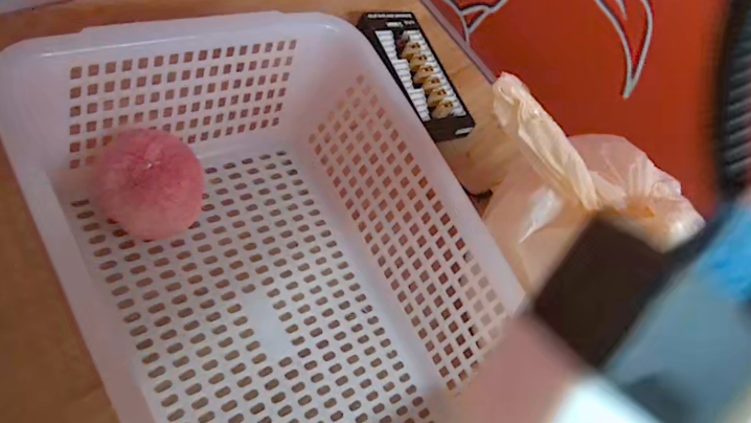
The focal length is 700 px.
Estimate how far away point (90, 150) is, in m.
0.47
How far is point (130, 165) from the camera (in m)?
0.45
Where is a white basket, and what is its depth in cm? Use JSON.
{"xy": [293, 333], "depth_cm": 50.6}
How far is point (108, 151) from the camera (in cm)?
45.8
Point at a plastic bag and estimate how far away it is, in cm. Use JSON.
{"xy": [586, 176], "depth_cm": 47.1}
